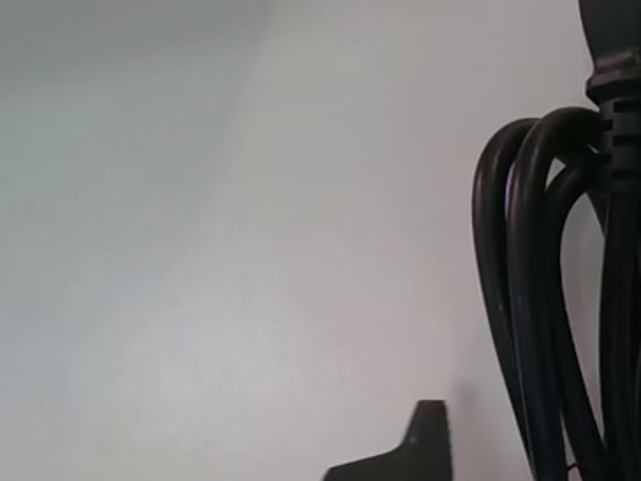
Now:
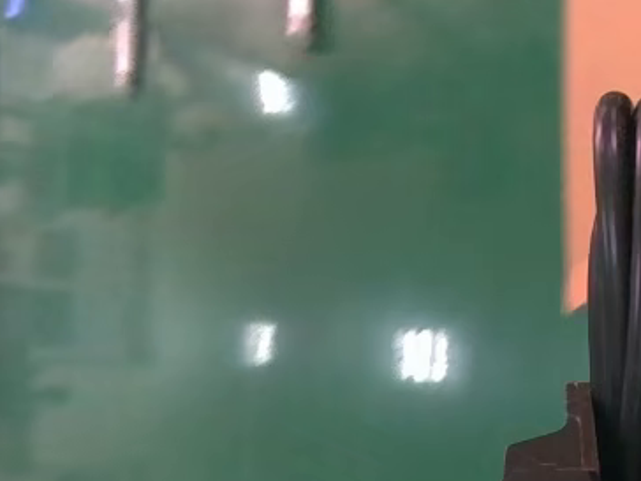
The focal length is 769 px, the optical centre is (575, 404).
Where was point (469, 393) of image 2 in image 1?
out of view
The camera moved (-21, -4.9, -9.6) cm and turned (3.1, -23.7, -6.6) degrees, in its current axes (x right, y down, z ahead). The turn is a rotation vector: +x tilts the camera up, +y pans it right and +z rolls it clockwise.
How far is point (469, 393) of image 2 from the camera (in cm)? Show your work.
Same point in image 1: out of view, so can't triangulate
Depth ≈ 58.6 cm
